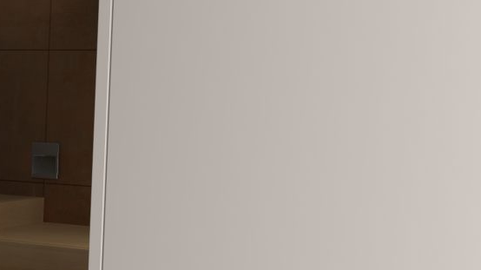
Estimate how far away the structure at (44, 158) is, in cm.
565.2
